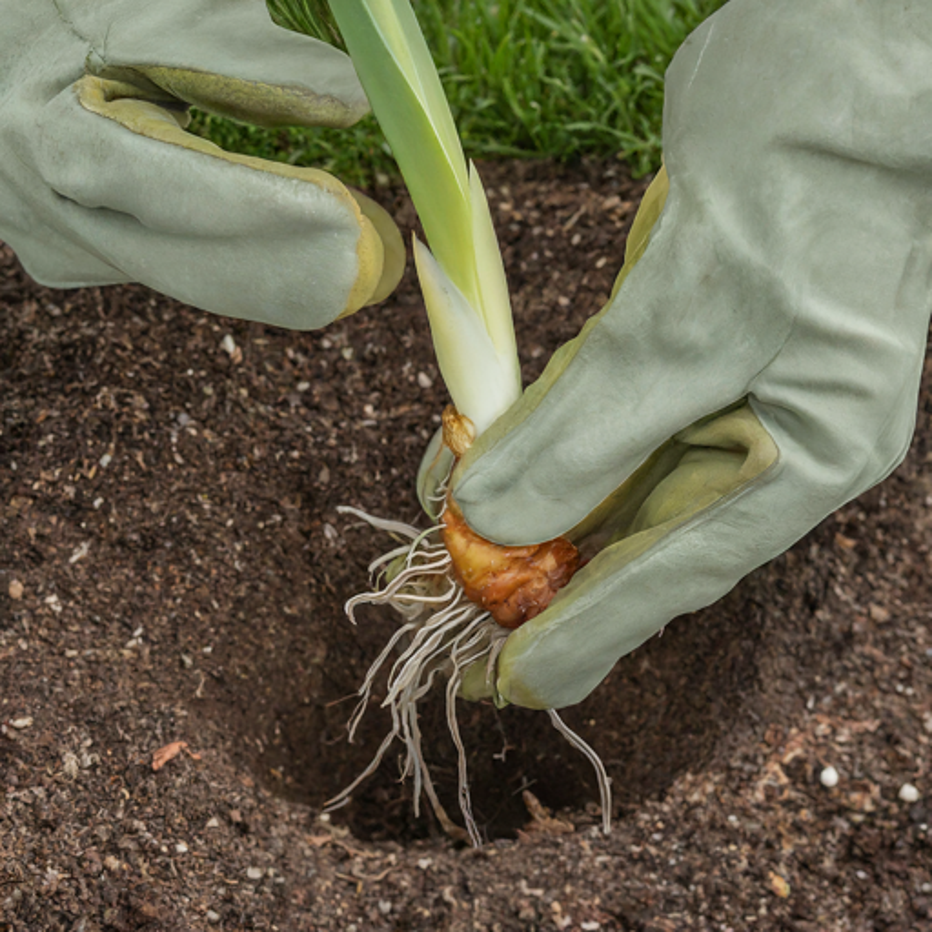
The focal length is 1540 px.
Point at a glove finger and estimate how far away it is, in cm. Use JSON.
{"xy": [625, 381], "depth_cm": 34.0}
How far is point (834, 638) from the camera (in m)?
0.507
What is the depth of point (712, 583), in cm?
35.8
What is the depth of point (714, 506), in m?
0.345
